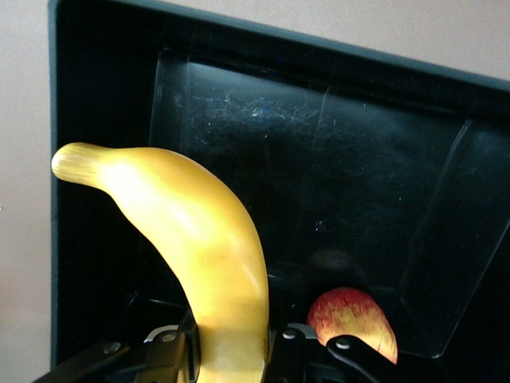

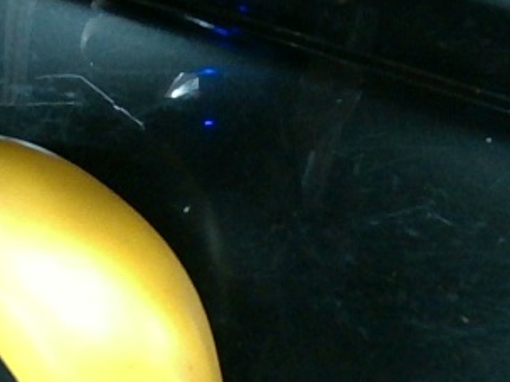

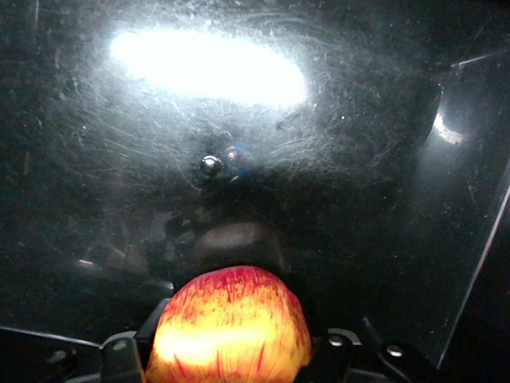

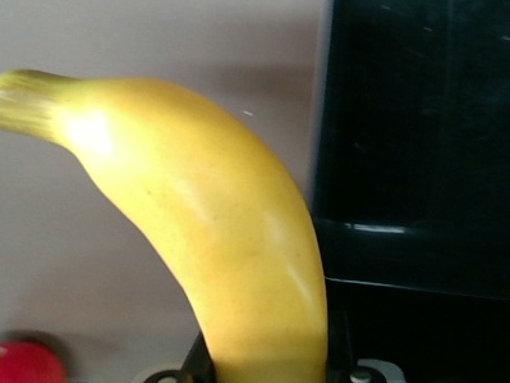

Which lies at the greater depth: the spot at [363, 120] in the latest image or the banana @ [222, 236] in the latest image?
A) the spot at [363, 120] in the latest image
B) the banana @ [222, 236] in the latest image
A
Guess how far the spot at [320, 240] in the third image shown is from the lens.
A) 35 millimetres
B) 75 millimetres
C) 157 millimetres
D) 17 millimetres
C
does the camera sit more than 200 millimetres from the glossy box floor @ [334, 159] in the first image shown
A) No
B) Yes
B
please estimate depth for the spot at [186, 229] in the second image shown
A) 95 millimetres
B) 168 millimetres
B
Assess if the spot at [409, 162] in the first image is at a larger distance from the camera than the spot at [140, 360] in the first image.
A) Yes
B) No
A
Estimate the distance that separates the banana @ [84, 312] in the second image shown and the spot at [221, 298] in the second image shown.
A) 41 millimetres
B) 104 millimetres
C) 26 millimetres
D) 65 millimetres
D
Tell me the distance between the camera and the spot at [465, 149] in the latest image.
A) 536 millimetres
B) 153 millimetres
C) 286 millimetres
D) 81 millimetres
C
